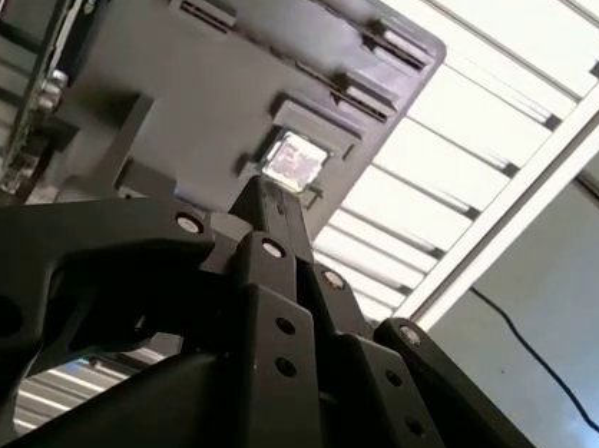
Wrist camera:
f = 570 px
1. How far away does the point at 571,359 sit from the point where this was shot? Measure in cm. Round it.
about 163 cm
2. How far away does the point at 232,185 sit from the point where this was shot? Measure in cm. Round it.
about 38 cm
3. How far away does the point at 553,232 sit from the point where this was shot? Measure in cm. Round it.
about 138 cm
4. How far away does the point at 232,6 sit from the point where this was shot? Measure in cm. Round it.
about 32 cm
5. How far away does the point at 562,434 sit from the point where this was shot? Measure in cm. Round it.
about 184 cm
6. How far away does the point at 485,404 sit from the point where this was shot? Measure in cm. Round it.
about 11 cm
